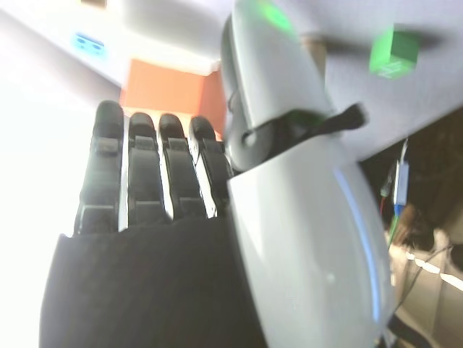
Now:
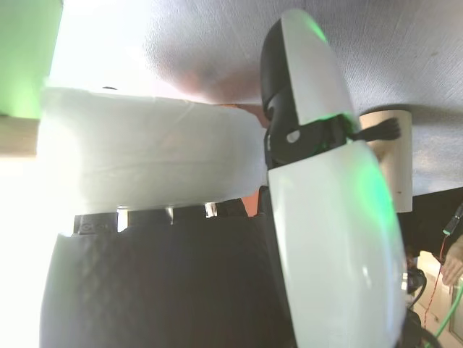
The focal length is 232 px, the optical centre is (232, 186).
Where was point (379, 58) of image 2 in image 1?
out of view
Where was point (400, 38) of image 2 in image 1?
out of view
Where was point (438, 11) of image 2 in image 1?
out of view
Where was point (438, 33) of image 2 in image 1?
out of view
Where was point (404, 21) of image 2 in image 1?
out of view
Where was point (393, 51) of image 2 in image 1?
out of view
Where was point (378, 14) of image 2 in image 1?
out of view
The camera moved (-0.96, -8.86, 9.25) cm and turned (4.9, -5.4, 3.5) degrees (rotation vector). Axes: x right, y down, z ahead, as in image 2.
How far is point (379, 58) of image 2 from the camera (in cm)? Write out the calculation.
In image 1: out of view, so can't triangulate
Depth by eye: about 10.9 cm
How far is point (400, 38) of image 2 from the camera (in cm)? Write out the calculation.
In image 1: out of view, so can't triangulate
Depth by eye: about 9.6 cm
